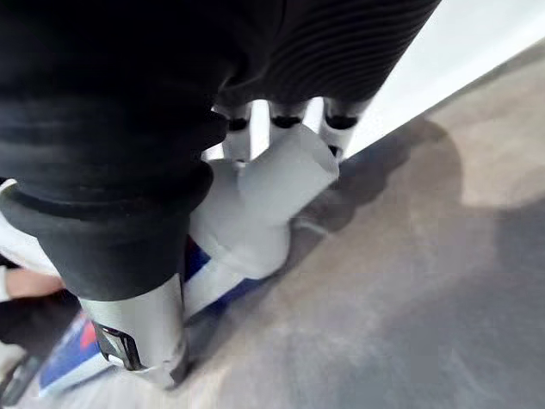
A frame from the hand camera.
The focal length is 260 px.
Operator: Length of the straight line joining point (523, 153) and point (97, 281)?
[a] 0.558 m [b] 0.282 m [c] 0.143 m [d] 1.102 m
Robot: c
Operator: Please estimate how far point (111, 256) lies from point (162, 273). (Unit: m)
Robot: 0.017 m.
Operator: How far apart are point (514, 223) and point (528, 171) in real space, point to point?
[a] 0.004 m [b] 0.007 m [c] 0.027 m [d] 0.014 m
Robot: c
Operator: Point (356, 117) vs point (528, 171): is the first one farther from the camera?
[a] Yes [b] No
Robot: a
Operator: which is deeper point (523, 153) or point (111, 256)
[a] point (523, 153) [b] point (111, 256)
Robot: a
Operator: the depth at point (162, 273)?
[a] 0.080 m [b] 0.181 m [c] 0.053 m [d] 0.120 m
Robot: a
